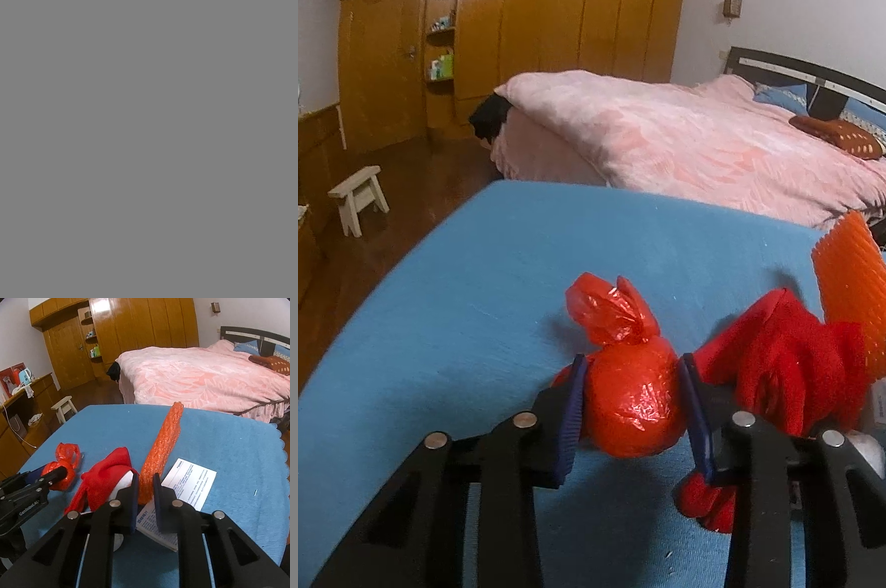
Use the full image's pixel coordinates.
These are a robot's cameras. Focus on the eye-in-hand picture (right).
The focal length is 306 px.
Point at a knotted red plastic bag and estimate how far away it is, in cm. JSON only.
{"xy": [633, 402], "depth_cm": 9.8}
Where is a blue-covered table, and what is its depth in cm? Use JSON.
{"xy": [474, 323], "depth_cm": 17.9}
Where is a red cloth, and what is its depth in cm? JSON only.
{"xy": [783, 367], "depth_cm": 12.6}
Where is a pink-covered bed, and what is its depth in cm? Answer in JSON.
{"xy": [708, 143], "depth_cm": 50.2}
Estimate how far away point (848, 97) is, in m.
1.40
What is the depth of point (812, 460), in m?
0.06
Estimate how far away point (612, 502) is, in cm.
11.1
